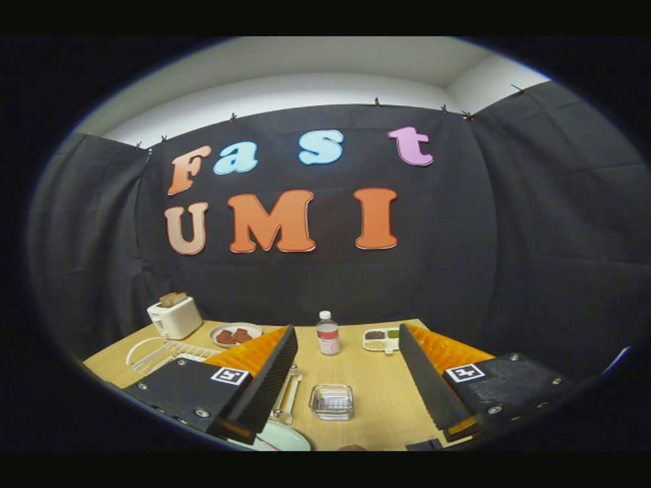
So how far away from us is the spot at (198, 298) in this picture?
roughly 34.2 inches
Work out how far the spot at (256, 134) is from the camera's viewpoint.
roughly 31.6 inches
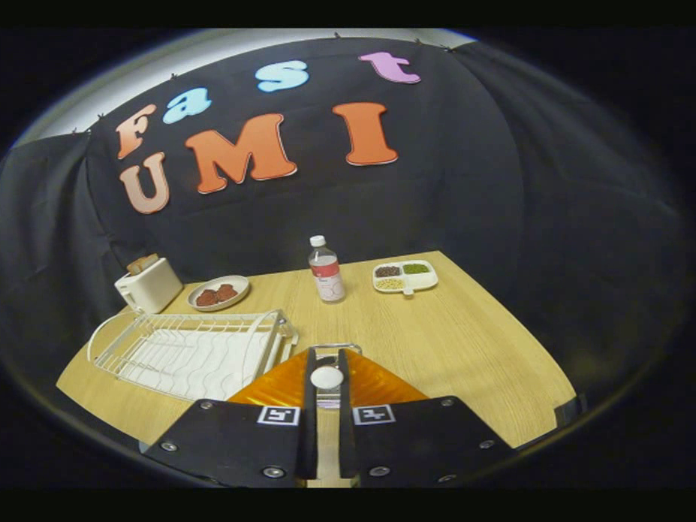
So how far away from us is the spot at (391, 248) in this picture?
roughly 31.2 inches
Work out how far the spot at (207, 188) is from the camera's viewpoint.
roughly 26.9 inches
